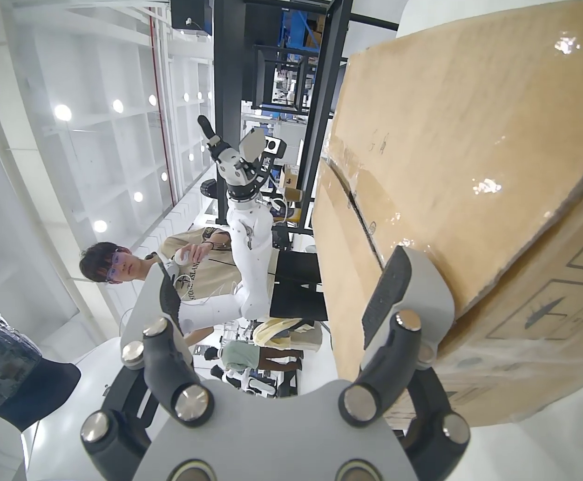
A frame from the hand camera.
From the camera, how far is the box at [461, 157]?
Approximately 89mm
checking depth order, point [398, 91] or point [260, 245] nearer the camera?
Point [398, 91]
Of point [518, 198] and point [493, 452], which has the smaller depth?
Point [518, 198]
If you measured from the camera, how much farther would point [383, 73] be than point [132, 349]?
Approximately 98mm
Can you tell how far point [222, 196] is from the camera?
Approximately 831mm
